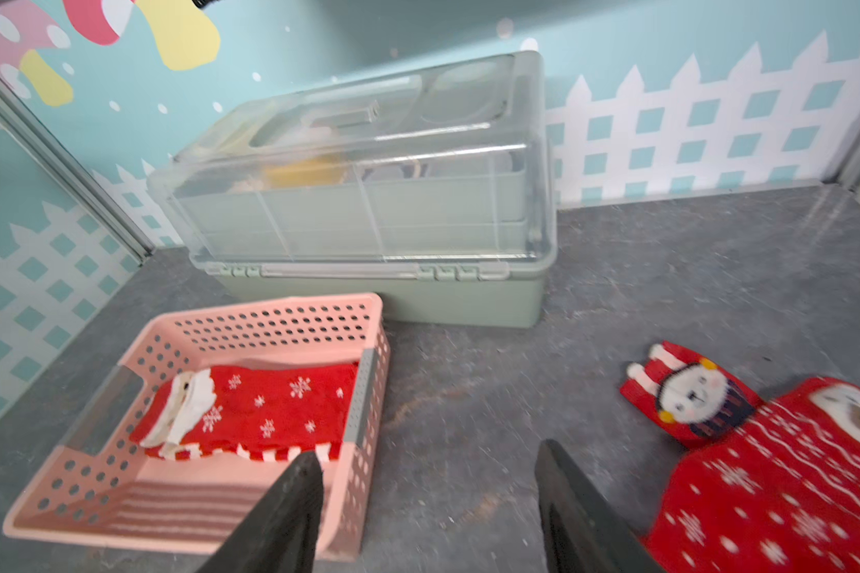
Q1. gripper pushed 0.32 meters where it points... still short of the striped sock at (x=257, y=452)?
A1. No.

Q2. In a straight line, how far is the snowman-faced sock at (x=696, y=399) from the fingertips, in meters?
A2. About 0.311 meters.

Q3. Which one are the fingertips closer to: the animal-faced sock at (x=802, y=479) or the pink perforated basket at (x=279, y=325)?
A3. The animal-faced sock.

Q4. How much do the fingers need to go left or right to get in line with the striped sock at (x=257, y=452), in meters?
A4. Left by 0.170 meters.

